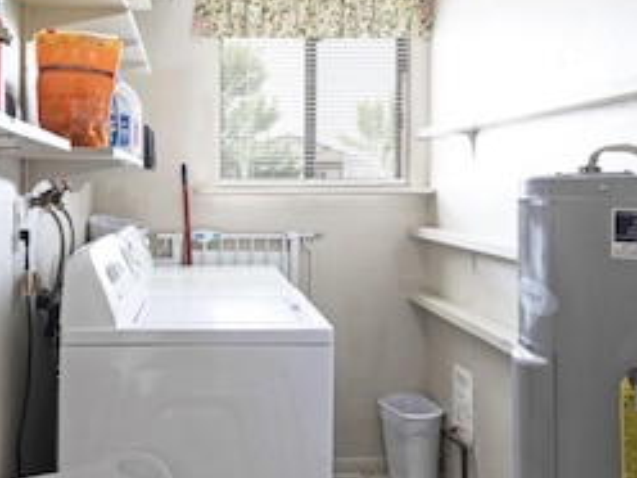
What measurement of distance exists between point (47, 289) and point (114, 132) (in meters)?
0.66

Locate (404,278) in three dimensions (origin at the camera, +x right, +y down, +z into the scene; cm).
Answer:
(37, 17, 367)

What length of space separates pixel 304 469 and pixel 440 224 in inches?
80.0

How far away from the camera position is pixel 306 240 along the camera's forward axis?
11.5 feet

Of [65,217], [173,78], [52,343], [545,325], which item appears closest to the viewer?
[545,325]

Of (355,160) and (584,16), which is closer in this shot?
(584,16)

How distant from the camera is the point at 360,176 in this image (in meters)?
3.69

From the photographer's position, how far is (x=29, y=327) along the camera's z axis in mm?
1992

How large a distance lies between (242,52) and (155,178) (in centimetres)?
76

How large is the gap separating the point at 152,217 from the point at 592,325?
244 centimetres

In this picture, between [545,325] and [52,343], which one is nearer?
[545,325]

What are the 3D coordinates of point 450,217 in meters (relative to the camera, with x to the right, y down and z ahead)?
(0.55, -0.11, 3.46)

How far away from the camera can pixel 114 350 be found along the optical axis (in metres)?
1.65

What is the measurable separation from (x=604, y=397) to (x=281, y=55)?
2.64 metres

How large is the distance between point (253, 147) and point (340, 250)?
0.65m

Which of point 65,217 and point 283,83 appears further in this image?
point 283,83

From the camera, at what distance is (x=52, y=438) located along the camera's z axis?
2179 mm

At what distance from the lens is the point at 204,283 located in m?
2.39

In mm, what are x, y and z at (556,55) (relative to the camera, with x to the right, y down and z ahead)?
(745, -616, 2554)

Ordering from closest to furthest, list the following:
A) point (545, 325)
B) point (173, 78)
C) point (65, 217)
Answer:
point (545, 325)
point (65, 217)
point (173, 78)

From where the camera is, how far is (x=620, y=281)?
47.9 inches

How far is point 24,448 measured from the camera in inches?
75.9

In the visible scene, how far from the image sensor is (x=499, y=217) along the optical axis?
2966 mm
